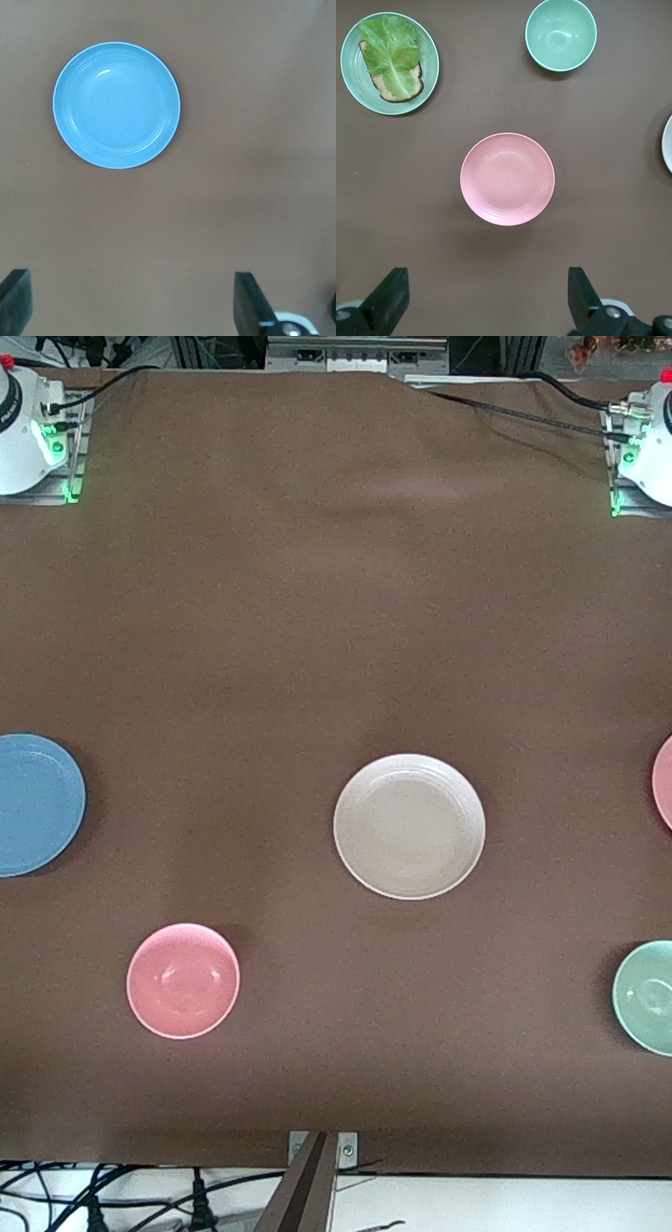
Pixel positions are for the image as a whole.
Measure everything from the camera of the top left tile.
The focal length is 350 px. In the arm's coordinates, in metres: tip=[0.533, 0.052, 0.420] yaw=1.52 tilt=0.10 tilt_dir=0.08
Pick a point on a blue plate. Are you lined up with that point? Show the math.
Blue plate: at (116, 105)
Where the gripper would land: (146, 138)
Gap right in the picture ≈ -0.047 m
Gap up in the picture ≈ 0.054 m
Picture right, in the arm's axes = (cos(yaw), sin(yaw)) = (cos(1.52), sin(1.52)) = (0.051, 0.999)
Picture up, in the arm's axes = (-sin(yaw), cos(yaw)) = (-0.999, 0.051)
Move = gap right · picture right + gap up · picture up = -0.047 · (0.051, 0.999) + 0.054 · (-0.999, 0.051) = (-0.056, -0.044) m
Target = tip + move = (0.533, 0.052) + (-0.056, -0.044) = (0.477, 0.008) m
Distance to move = √((-0.056)² + (-0.044)²) = 0.071 m
Lined up (within 0.02 m)? 0.071 ≥ 0.02, so no
